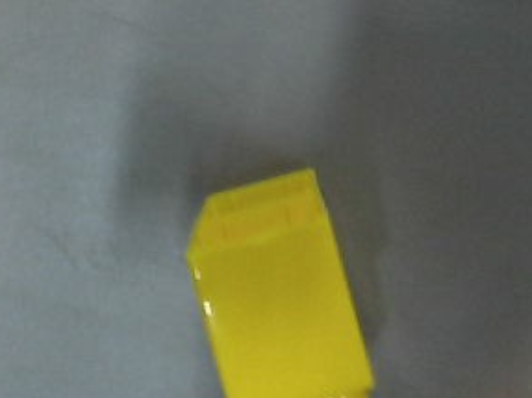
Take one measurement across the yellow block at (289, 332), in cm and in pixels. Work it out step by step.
Physical span ≈ 3.1 cm
Opposite edges: (214, 353), (354, 315)
Span in pixels = sqrt((354 - 214)^2 + (353 - 315)^2) = 145 px
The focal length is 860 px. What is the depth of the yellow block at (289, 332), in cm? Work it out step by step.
Distance from the camera = focal length * physical span / span in pixels = 860 * 3.1 / 145 = 18.4 cm
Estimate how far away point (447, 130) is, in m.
0.238
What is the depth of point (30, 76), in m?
0.241
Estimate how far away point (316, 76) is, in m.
0.238
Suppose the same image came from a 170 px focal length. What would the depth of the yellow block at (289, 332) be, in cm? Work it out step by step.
Distance from the camera = focal length * physical span / span in pixels = 170 * 3.1 / 145 = 3.6 cm
